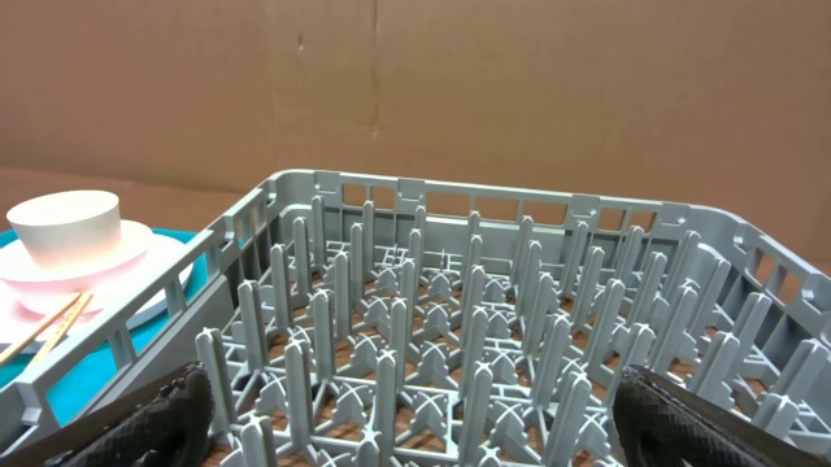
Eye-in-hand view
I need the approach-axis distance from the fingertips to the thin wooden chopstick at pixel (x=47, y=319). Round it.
19 cm
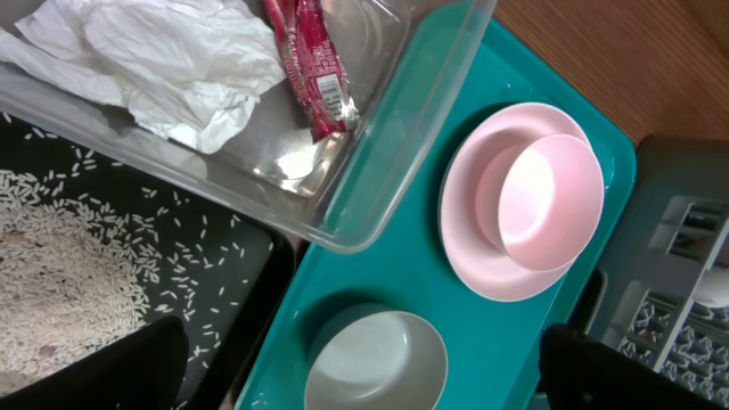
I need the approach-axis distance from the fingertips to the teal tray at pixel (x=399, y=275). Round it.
20 cm
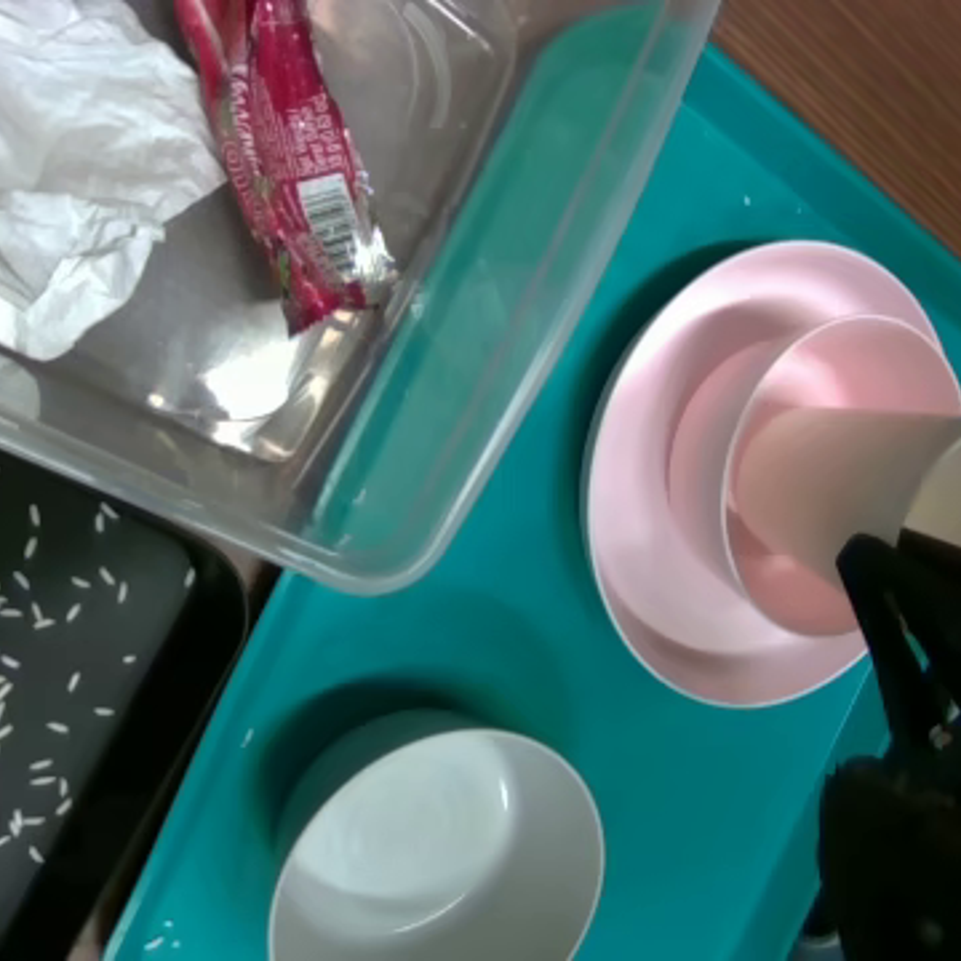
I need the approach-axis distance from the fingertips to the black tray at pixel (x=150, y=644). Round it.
16 cm
